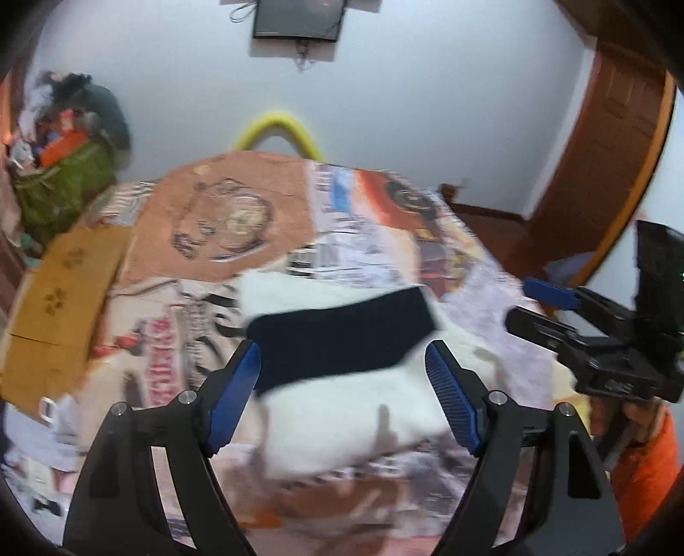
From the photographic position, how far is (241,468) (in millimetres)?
195

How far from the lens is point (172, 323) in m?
0.33

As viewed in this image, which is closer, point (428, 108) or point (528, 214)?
point (428, 108)

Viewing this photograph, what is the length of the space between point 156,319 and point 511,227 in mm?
2431

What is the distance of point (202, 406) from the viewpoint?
70mm

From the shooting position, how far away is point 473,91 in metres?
1.15

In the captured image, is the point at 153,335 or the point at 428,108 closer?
the point at 153,335

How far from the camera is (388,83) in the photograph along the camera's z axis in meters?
1.09

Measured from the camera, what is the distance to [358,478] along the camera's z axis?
0.20m

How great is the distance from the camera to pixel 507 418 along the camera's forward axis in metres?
0.06

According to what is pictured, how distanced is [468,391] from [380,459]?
0.20 meters

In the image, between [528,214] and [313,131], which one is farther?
[528,214]

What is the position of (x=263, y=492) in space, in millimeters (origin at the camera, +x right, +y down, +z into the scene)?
(-76, 208, 181)

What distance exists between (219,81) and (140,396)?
52.44 inches

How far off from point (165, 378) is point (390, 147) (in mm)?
1504

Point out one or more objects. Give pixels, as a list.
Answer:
- printed bedspread (376, 223)
- dark navy band (342, 342)
- wooden door (616, 141)

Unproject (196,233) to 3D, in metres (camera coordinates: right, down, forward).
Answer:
(-0.303, -0.089, 0.481)

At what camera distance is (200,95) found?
0.93 m
